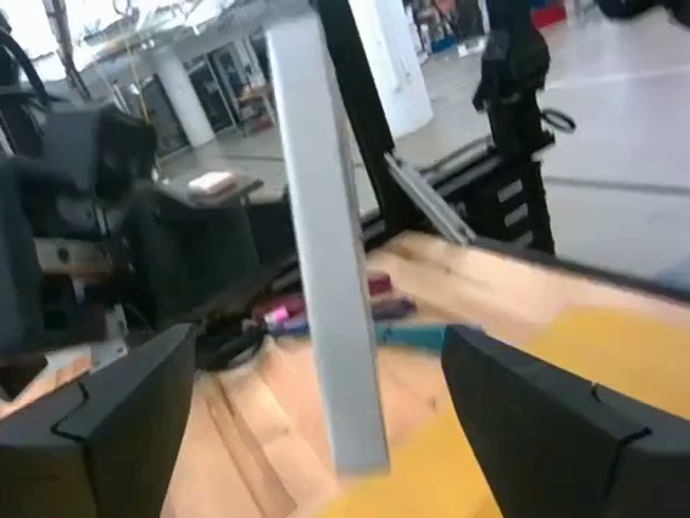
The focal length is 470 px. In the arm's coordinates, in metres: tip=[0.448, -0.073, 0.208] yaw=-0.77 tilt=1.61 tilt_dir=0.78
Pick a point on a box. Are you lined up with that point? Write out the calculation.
Box: at (325, 274)
Where the gripper would land, going straight down: below the image
Gap right in the image ≈ 0.007 m
Gap up in the image ≈ -0.010 m (as if seen from straight overhead; perspective puts the point's pixel above the landing spot)
Image right, in the arm's axes = (cos(yaw), sin(yaw)) = (cos(-0.77), sin(-0.77)) = (0.718, -0.696)
Image up, in the arm's axes = (-sin(yaw), cos(yaw)) = (0.696, 0.718)
Move = gap right × image right + gap up × image up = 0.007 × (0.718, -0.696) + (-0.010) × (0.696, 0.718) = (-0.002, -0.012) m
Goal = tip + move = (0.448, -0.073) + (-0.002, -0.012) = (0.446, -0.085) m
Length of the move = √((-0.002)² + (-0.012)²) = 0.012 m
Lined up (within 0.02 m)? 0.012 < 0.02, so yes
